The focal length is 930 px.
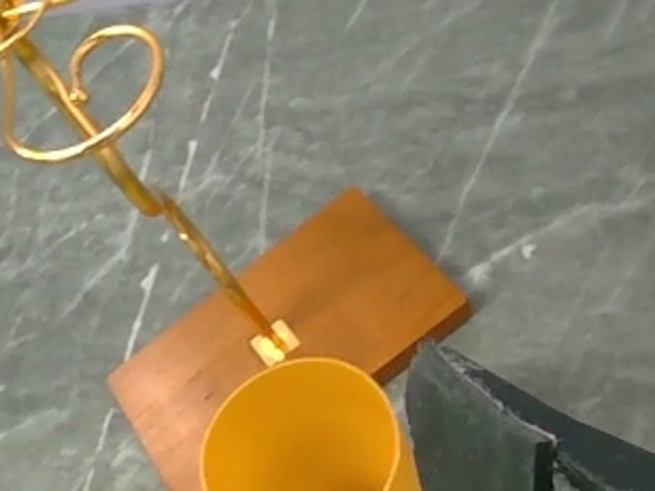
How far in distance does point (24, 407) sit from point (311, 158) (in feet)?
0.900

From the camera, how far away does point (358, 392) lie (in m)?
0.403

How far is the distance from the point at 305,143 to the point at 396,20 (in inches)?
4.85

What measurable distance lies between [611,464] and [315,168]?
0.581 metres

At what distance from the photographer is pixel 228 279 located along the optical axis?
1.719 ft

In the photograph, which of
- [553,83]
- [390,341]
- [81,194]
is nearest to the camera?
[390,341]

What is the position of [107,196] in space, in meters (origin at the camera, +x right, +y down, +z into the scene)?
(-0.177, -0.039, 0.721)

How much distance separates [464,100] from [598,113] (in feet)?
0.290

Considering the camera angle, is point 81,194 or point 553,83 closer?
point 553,83

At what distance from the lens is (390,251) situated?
590 mm

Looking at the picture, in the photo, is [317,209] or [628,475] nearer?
[628,475]

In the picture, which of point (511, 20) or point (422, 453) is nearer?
point (422, 453)

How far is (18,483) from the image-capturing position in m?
0.609

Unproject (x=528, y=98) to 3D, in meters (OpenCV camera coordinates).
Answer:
(0.131, -0.098, 0.645)

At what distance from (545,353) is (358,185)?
0.177 m

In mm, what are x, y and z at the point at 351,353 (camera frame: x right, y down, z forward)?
(12, 65, 562)

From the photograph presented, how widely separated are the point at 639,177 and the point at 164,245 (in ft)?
1.053

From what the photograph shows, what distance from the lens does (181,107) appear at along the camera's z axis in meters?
0.746

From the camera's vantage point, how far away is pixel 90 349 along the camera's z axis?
0.649m

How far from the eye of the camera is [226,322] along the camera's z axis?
60.1 centimetres

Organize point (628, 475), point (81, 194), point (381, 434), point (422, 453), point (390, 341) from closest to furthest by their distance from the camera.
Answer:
1. point (628, 475)
2. point (422, 453)
3. point (381, 434)
4. point (390, 341)
5. point (81, 194)

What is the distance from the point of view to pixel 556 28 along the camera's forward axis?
66.8cm

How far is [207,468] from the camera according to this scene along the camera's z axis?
39.1 centimetres
